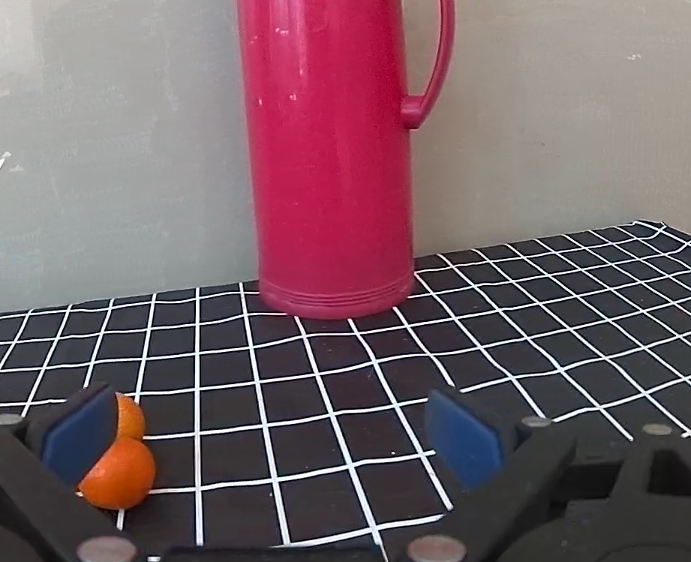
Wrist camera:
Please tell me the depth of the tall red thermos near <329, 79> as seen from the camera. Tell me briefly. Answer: Roughly 369 millimeters.
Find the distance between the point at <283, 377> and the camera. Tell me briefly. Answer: 349 millimeters.
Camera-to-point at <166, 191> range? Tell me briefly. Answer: About 478 millimeters from the camera.
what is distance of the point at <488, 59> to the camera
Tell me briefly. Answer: Close to 507 millimeters.
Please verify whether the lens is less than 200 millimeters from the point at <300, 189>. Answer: no
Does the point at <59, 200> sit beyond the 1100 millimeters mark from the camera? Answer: no
